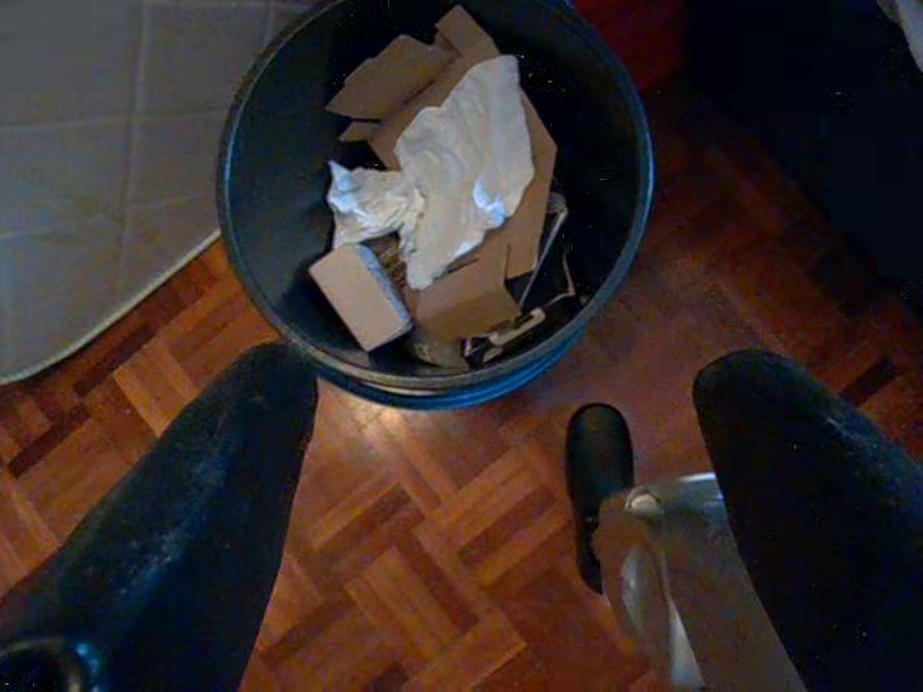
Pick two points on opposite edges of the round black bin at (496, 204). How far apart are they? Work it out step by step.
Real span ≈ 24.3 cm
Opposite edges: (218, 204), (649, 204)
Span in the image = 649 − 218 = 431 px
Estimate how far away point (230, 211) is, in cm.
33.6
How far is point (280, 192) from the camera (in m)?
0.399
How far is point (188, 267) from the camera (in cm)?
61.9
